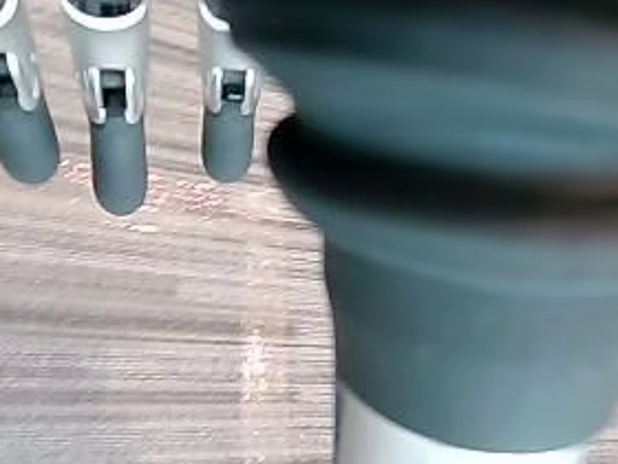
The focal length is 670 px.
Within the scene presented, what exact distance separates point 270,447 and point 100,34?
0.568 metres

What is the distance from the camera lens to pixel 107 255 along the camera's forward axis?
0.589 metres

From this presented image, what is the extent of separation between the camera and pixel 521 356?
6.3cm

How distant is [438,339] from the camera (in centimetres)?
6.4

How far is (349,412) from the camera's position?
0.074 meters

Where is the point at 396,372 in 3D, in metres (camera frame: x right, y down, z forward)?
(0.009, 0.014, 0.068)

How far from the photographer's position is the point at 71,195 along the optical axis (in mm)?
583

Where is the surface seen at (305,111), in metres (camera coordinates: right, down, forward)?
(-0.001, -0.011, 0.063)

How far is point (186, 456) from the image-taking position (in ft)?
1.942

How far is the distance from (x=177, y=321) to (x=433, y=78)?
0.585m

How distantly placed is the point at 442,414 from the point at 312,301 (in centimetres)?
64.0

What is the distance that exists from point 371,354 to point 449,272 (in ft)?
0.044

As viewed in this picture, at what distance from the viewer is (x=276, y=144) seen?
0.070 meters

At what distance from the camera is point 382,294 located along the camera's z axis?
0.216 ft

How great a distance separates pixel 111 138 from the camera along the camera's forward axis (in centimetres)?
17.2

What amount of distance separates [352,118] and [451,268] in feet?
0.051

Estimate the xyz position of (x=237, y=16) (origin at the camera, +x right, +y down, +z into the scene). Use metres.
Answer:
(-0.007, -0.019, 0.062)
